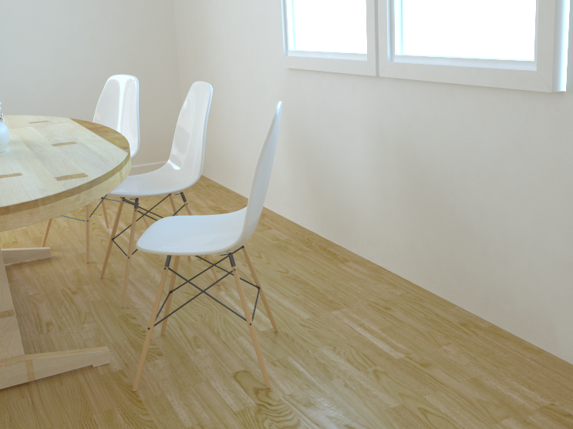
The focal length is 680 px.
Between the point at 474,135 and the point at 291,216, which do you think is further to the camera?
the point at 291,216

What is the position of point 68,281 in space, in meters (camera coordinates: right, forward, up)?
(-1.03, 3.26, -0.32)

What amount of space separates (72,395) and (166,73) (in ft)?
11.5

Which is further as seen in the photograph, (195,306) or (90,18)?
(90,18)

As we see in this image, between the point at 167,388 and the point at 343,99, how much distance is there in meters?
1.63

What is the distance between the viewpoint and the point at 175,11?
5217mm

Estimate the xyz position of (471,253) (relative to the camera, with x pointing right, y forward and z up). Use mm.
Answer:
(712, 2633, -150)

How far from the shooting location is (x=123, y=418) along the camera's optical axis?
212 centimetres

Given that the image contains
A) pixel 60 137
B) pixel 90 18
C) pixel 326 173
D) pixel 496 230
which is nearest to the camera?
pixel 496 230

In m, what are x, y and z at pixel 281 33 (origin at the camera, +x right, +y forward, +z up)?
(-0.03, 3.61, 0.97)

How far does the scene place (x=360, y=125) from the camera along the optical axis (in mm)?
3167

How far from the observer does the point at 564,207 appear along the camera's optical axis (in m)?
2.19

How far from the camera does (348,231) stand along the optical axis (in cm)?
344

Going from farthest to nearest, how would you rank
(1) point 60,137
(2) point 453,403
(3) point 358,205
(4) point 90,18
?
(4) point 90,18 → (3) point 358,205 → (1) point 60,137 → (2) point 453,403

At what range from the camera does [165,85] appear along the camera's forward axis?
17.5 feet

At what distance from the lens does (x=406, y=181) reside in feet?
9.61

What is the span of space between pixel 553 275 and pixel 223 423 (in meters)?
1.18

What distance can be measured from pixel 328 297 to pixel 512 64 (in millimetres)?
1232

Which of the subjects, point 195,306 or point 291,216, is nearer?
point 195,306

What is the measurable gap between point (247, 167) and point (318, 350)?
7.17 ft

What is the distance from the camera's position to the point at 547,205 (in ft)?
7.37

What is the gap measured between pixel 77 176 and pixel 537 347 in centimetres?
165

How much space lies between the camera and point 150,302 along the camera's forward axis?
2.97 m
